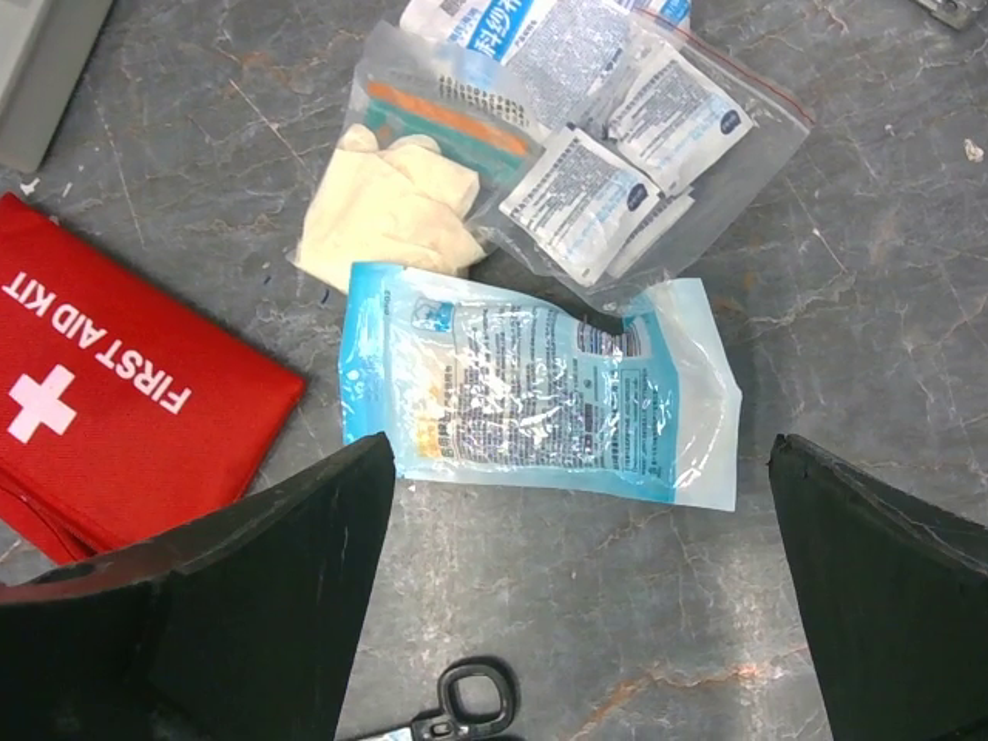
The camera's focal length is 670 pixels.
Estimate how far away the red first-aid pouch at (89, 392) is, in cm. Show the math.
Physical size ≈ 12.5 cm
Opposite edges: (8, 520), (155, 289)
Size in pixels = √((155 − 8)² + (520 − 289)²) = 274 px
Distance = focal length × physical size / size in pixels = 670 × 12.5 / 274 = 30.6 cm
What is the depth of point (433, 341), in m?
0.275
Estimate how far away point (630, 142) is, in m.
0.265
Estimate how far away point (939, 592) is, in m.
0.078
